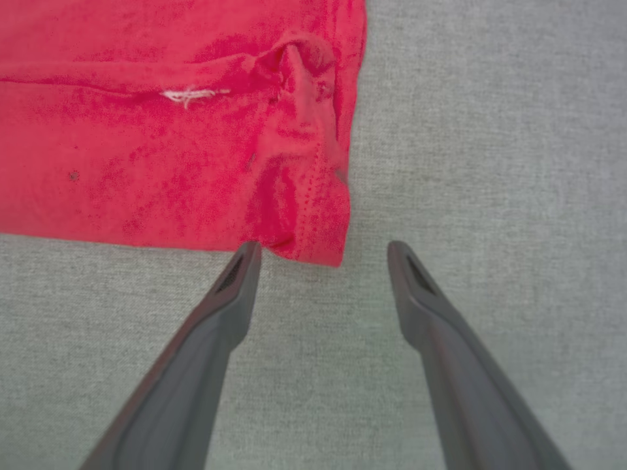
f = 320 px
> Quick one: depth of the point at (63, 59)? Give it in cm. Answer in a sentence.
The depth of the point at (63, 59) is 13.4 cm.
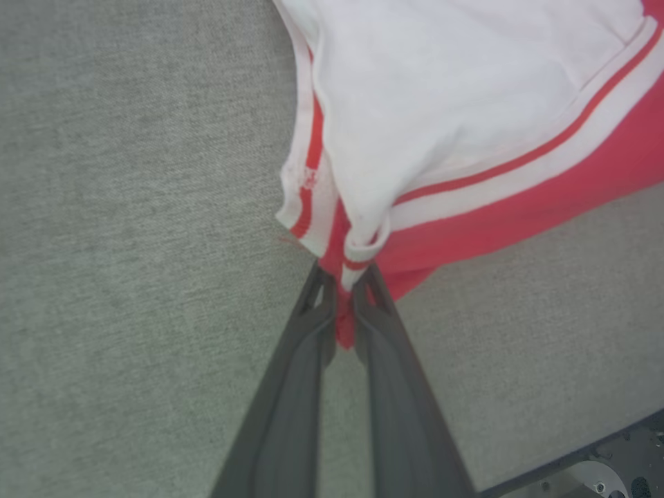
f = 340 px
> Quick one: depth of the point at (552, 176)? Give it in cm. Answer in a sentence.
The depth of the point at (552, 176) is 12.3 cm.
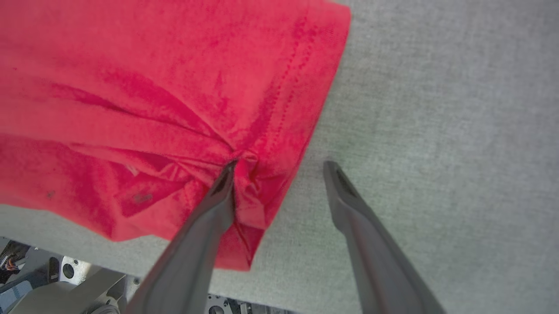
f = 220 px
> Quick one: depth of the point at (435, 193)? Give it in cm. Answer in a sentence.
The depth of the point at (435, 193) is 10.2 cm.
